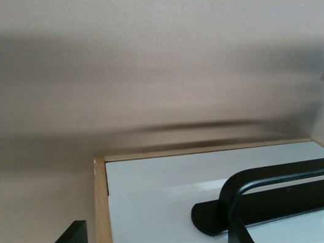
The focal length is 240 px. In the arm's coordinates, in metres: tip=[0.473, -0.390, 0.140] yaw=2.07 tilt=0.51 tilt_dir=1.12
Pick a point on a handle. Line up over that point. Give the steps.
Handle: at (282, 192)
Spot straight below the gripper: (126, 129)
Offset right in the image ≈ 0.125 m
Offset up in the image ≈ -0.026 m
Image right, in the arm's axes = (cos(yaw), sin(yaw)) = (cos(2.07), sin(2.07)) = (-0.479, 0.878)
Image up, in the arm's axes = (-sin(yaw), cos(yaw)) = (-0.878, -0.479)
Move = offset right × image right + offset up × image up = 0.125 × (-0.479, 0.878) + (-0.026) × (-0.878, -0.479) = (-0.037, 0.122) m
New position = tip + move = (0.473, -0.390) + (-0.037, 0.122) = (0.436, -0.268) m
Length of the move = √((-0.037)² + 0.122²) = 0.127 m
Lined up before moving (within 0.02 m)? 0.127 ≥ 0.02, so no
